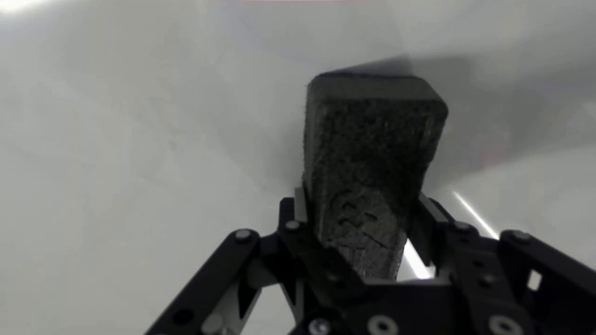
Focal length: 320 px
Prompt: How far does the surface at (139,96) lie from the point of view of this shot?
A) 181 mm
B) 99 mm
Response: A

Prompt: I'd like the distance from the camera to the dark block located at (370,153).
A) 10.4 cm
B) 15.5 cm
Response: B

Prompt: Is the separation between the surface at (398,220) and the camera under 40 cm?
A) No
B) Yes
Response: B

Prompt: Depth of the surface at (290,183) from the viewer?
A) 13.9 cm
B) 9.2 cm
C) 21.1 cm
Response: C

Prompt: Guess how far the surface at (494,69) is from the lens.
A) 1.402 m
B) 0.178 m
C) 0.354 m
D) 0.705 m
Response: B

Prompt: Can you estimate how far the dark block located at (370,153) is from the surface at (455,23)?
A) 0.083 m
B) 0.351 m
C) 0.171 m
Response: A

